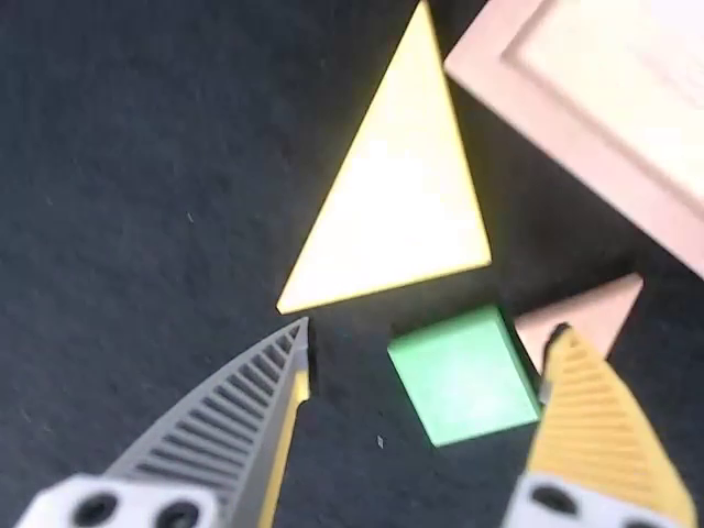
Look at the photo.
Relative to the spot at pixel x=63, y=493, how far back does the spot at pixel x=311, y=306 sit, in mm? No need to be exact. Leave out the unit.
89
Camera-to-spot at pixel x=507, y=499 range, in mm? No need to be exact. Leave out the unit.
166
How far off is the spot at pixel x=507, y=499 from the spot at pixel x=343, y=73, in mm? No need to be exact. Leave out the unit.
144
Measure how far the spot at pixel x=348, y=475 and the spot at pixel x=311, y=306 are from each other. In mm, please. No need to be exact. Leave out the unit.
65
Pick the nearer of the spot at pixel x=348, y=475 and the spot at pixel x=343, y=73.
spot at pixel x=343, y=73
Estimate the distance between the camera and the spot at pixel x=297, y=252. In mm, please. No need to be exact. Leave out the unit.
156
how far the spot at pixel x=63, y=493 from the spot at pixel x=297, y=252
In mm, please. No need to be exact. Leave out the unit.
96
